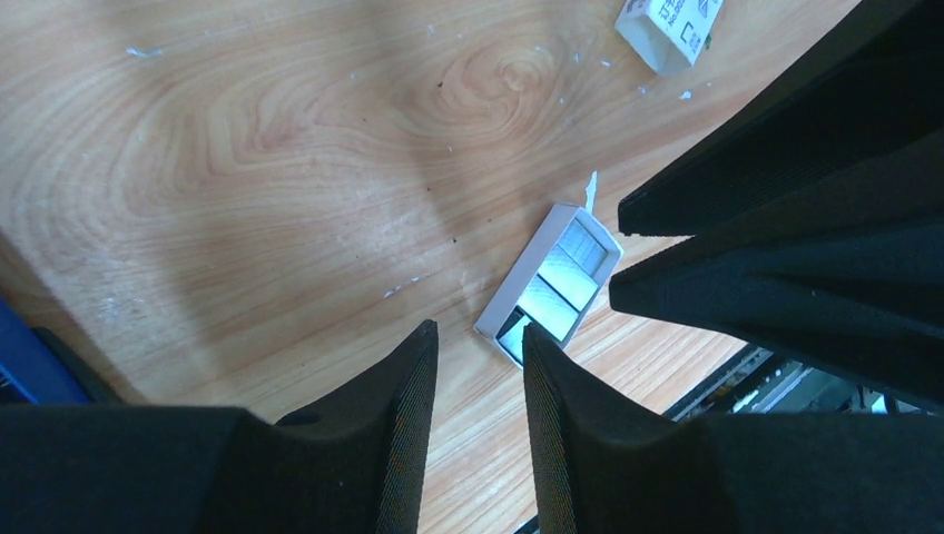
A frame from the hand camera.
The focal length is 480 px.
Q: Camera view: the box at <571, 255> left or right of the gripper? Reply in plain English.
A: For the box at <571, 255>, it's right.
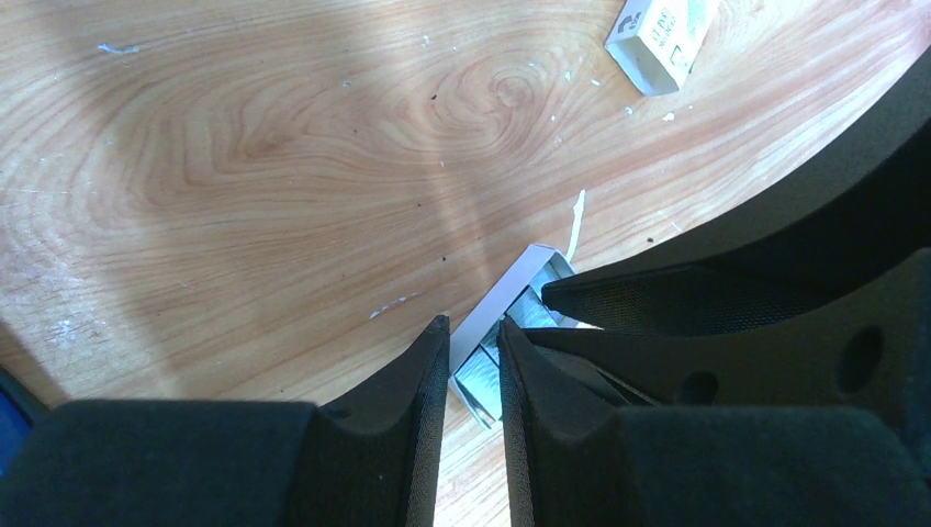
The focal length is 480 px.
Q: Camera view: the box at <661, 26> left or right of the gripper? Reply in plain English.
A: For the box at <661, 26>, it's right.
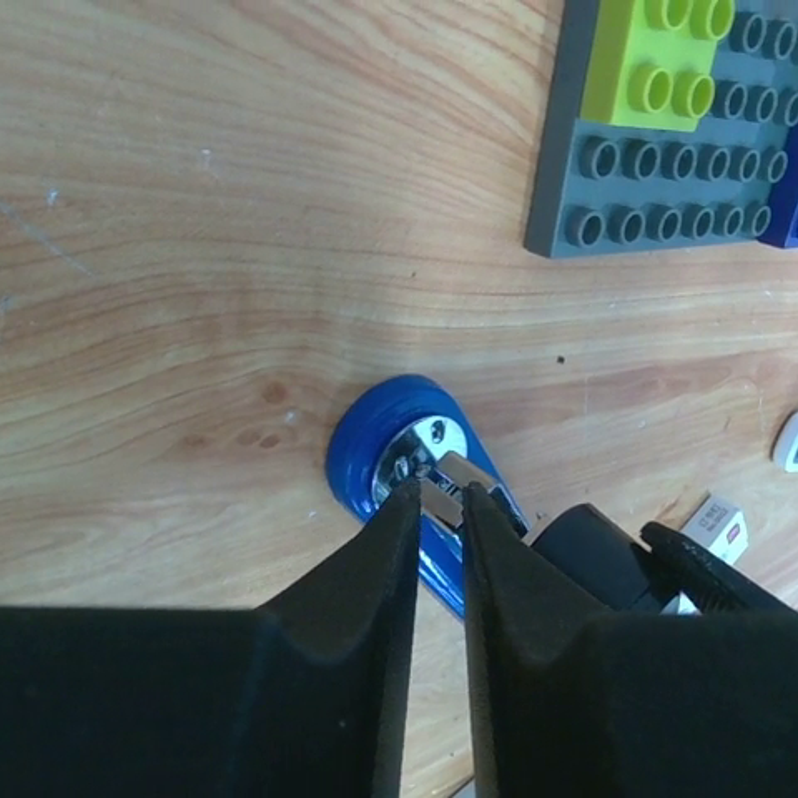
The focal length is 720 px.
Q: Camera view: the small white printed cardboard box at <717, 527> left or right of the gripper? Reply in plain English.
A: For the small white printed cardboard box at <717, 527>, it's right.
